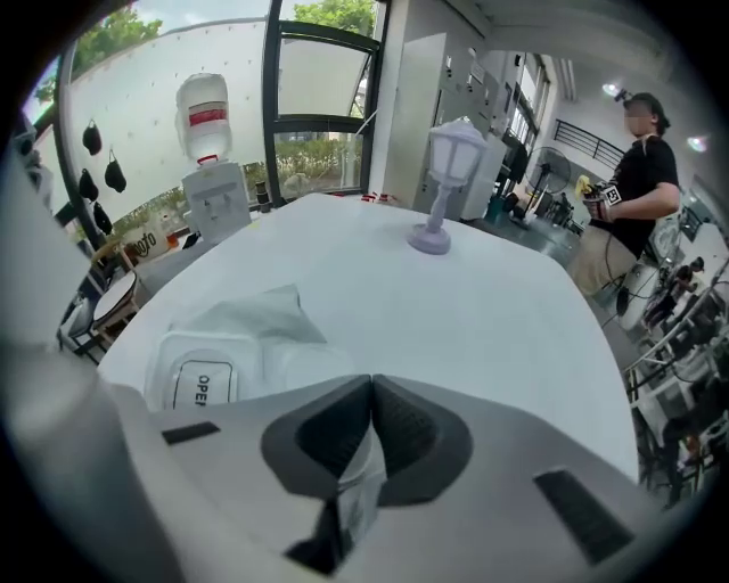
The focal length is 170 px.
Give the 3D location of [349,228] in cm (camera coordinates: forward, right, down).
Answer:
(29.5, -3.7, -10.7)

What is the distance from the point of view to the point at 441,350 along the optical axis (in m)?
0.14

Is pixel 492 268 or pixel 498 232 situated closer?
pixel 492 268

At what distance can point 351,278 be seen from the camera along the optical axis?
0.661ft

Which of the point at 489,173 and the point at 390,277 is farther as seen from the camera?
the point at 489,173

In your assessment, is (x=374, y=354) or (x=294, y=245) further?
(x=294, y=245)

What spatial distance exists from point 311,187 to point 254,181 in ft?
1.75

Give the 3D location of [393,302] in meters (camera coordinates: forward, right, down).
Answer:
(0.181, 0.025, 0.015)

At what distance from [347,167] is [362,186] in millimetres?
250

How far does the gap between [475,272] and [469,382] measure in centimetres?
17.1

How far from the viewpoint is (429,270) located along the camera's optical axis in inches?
8.98

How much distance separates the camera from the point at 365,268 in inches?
8.57

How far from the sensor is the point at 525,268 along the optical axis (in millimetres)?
273

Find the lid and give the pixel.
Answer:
(199, 386)

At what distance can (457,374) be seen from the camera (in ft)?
0.43

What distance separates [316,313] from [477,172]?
2116 mm

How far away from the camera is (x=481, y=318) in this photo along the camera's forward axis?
176 mm

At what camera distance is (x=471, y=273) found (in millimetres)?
235
